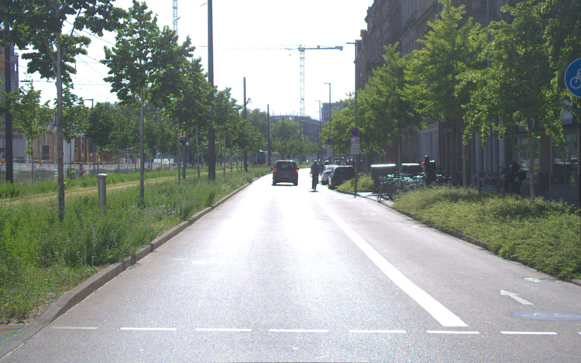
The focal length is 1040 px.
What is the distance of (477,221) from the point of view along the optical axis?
921 inches

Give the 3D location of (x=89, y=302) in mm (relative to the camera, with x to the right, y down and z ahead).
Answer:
(-2178, 1354, 11356)

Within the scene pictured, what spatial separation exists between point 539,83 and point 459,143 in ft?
141

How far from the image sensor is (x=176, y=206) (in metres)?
26.0

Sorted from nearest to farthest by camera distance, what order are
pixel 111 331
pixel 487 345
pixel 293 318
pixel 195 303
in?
pixel 487 345 → pixel 111 331 → pixel 293 318 → pixel 195 303

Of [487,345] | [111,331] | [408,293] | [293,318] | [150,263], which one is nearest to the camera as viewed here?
[487,345]

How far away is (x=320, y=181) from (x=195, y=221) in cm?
3690

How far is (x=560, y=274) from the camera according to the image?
15143mm

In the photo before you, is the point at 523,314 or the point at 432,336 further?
the point at 523,314

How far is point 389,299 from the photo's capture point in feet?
39.5

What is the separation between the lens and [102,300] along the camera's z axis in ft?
37.6

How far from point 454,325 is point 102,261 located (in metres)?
5.99

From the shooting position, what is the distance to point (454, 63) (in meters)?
35.2

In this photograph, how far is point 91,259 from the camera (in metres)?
13.7

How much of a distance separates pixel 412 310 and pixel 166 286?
330cm

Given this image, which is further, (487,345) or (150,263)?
(150,263)

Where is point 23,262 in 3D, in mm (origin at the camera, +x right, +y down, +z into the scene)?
(-3159, 998, 12376)

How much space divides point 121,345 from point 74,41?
8.72 meters

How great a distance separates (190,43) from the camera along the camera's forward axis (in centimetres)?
2592

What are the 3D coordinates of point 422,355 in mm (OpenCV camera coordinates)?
(1095, 1444, 8476)

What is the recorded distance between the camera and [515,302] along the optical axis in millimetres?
12040

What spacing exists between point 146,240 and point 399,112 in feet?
129

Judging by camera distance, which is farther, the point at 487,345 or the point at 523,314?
the point at 523,314
